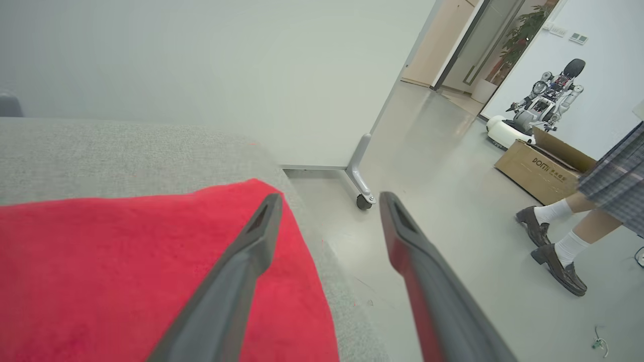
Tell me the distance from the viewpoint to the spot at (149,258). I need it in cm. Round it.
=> 15 cm
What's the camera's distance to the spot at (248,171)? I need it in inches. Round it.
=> 14 in
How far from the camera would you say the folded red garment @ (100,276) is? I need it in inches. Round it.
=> 5 in
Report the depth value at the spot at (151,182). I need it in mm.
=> 266 mm
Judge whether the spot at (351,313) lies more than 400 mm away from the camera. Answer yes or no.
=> no
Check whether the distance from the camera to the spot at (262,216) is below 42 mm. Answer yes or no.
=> no
